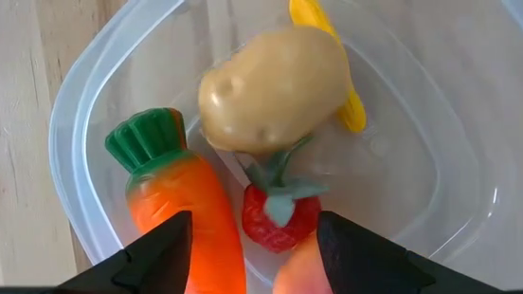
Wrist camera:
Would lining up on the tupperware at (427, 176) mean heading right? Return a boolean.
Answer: True
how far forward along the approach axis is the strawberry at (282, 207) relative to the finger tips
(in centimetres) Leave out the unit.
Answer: 0.9
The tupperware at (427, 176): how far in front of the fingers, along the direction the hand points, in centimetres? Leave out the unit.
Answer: 3.4
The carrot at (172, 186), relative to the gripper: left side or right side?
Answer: left
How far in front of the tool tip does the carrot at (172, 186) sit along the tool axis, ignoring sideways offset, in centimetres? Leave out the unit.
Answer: 1.1
